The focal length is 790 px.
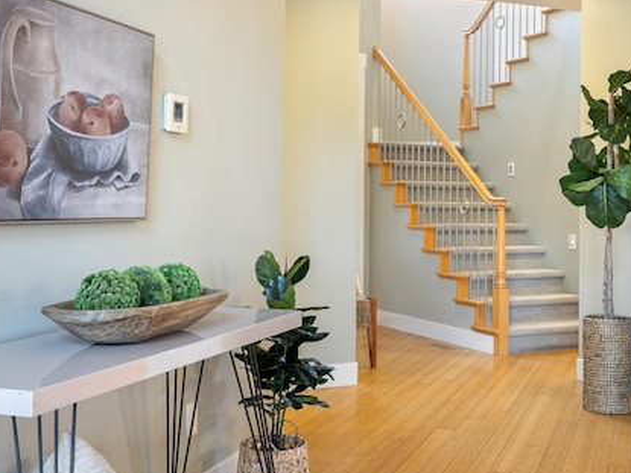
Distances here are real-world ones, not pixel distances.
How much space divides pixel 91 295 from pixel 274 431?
4.28ft

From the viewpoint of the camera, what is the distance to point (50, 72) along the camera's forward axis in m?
2.04

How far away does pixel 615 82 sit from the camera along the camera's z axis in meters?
4.19

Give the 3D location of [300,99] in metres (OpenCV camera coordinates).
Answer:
(-0.09, -0.82, 4.67)

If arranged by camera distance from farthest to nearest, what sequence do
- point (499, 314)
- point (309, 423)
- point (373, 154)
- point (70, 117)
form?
1. point (373, 154)
2. point (499, 314)
3. point (309, 423)
4. point (70, 117)

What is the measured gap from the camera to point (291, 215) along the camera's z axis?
466 cm

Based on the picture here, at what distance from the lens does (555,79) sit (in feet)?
22.9

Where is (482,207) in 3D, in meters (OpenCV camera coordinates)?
(1.44, -0.25, 6.76)

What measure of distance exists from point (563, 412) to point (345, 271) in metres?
1.48

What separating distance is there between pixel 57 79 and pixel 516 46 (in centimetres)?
633

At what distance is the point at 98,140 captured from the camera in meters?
2.23

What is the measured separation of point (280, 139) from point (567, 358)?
3.38m

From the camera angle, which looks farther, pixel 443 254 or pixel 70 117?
pixel 443 254

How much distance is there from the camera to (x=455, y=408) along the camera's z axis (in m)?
4.44

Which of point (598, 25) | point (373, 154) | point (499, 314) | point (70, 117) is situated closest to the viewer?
point (70, 117)

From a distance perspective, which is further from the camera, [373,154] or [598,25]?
[373,154]

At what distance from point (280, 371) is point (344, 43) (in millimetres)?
2562

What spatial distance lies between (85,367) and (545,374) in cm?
419

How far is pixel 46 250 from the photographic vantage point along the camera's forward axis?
210cm

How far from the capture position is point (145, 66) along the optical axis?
2.44 metres

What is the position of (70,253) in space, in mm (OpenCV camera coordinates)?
(-683, 46, 2200)

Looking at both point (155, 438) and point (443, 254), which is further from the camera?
point (443, 254)

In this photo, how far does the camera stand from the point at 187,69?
275 cm
